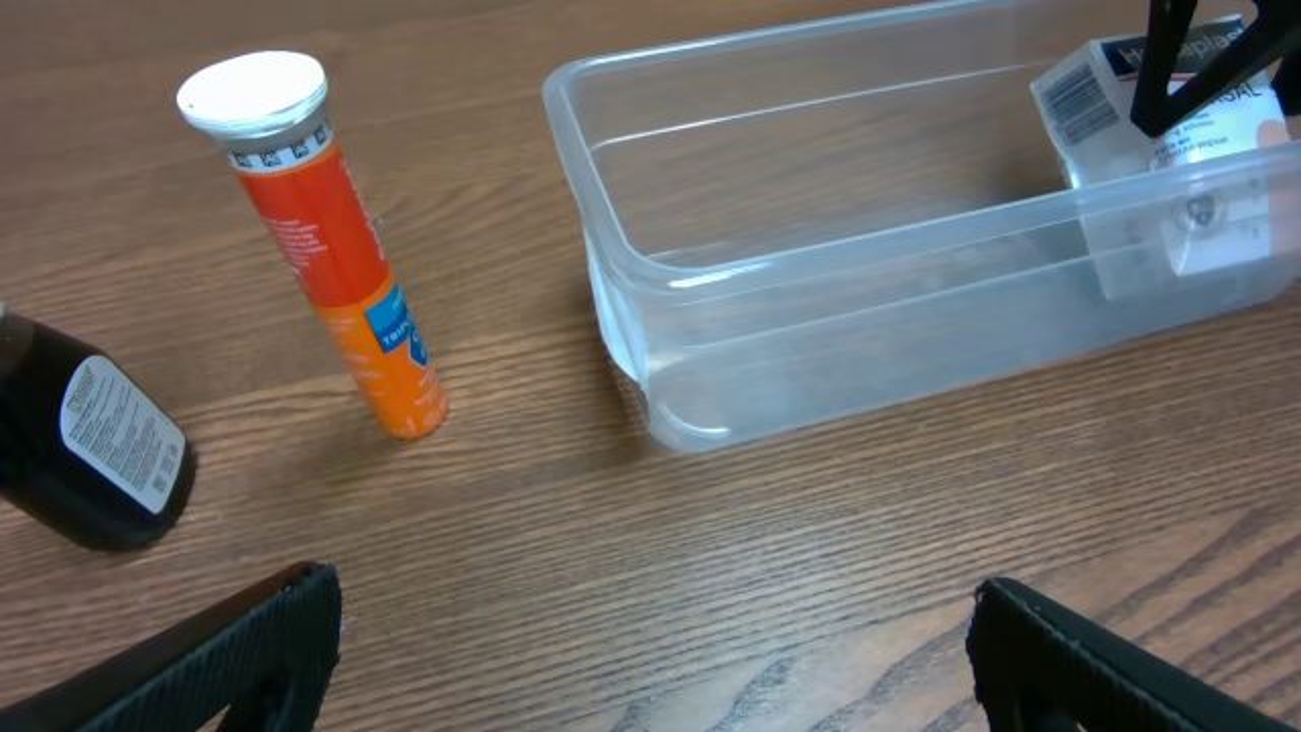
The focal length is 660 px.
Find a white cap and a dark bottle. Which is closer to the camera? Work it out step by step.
White cap: at (255, 92), depth ≈ 15.9 cm
Dark bottle: at (96, 456), depth ≈ 20.3 cm
Compare the depths: 15.9 < 20.3
Answer: white cap
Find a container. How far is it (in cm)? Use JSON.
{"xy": [842, 265], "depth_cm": 17.3}
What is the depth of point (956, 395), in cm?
26.7
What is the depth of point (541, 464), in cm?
25.1
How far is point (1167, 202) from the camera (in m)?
0.202
